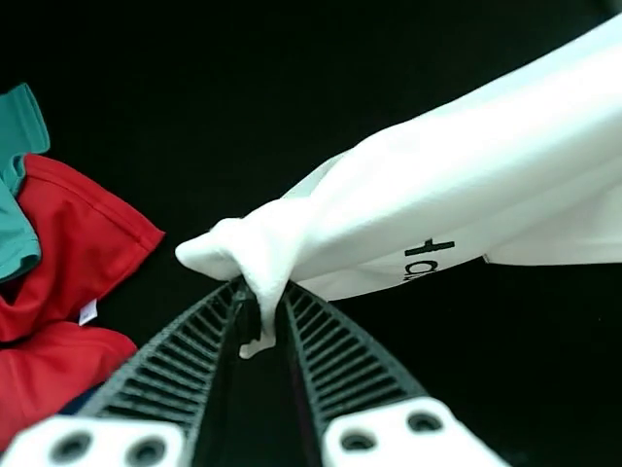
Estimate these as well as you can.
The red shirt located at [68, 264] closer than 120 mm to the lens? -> No
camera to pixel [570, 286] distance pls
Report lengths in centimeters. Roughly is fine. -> 28 cm
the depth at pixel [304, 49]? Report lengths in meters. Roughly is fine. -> 0.34 m
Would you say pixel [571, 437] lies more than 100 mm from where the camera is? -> Yes
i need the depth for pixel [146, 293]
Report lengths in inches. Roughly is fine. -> 12 in
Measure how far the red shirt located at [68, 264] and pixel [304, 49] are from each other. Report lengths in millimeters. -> 231 mm
